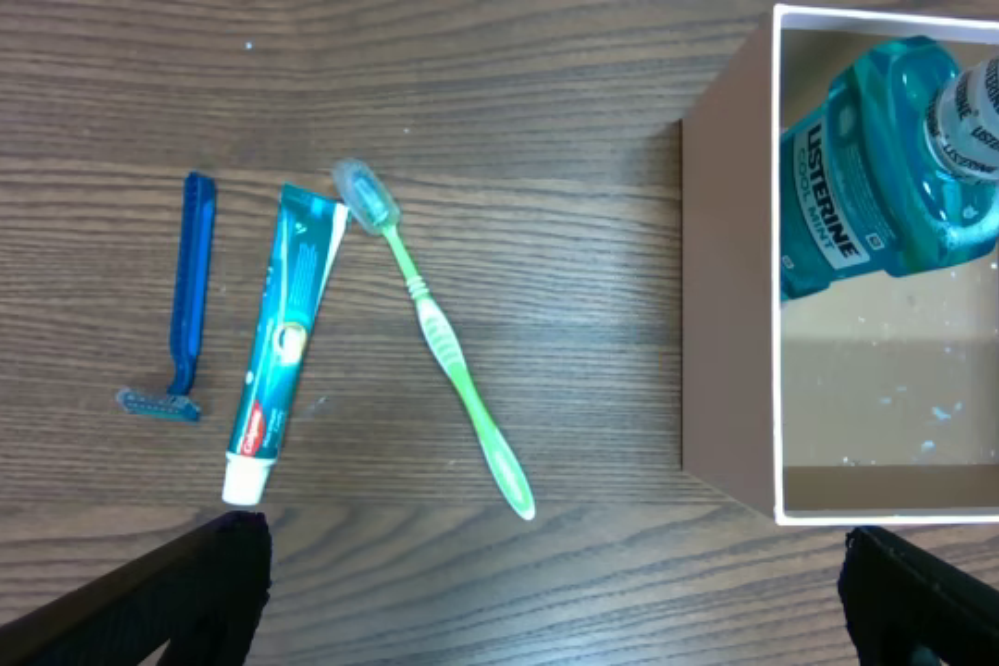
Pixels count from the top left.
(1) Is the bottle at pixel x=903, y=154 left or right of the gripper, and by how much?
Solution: Maybe 11.0 centimetres right.
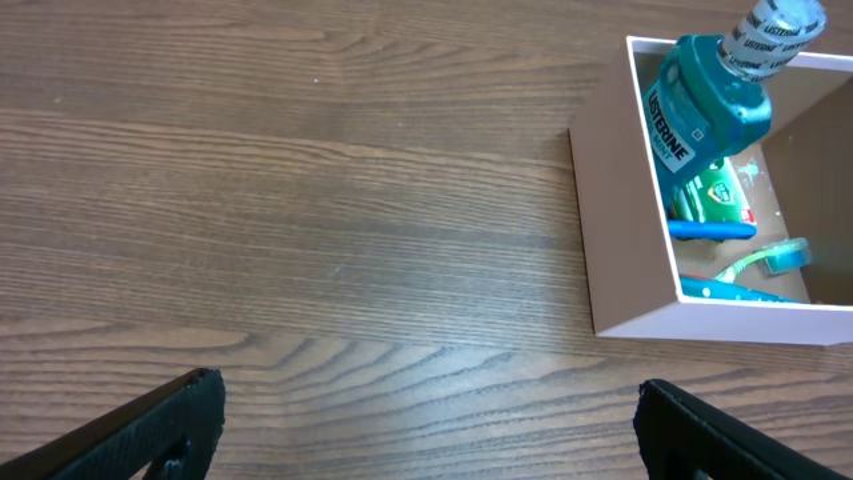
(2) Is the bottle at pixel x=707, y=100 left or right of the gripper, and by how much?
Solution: Maybe 15.9 centimetres right.
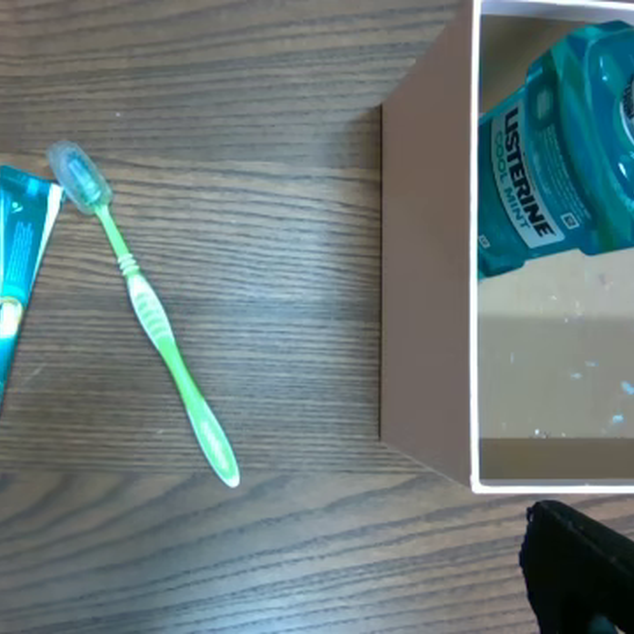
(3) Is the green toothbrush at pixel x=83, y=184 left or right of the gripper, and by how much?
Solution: Maybe 7.9 centimetres left.
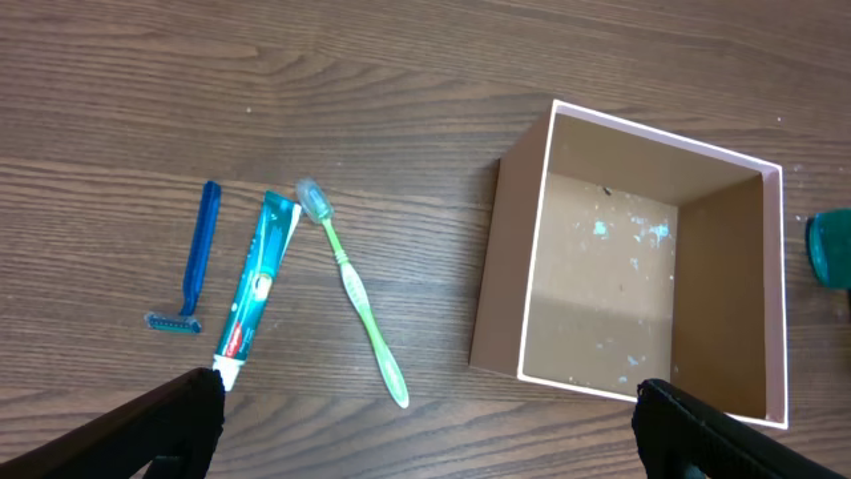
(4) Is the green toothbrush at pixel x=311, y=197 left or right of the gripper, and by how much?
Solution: Maybe 8.6 centimetres left.
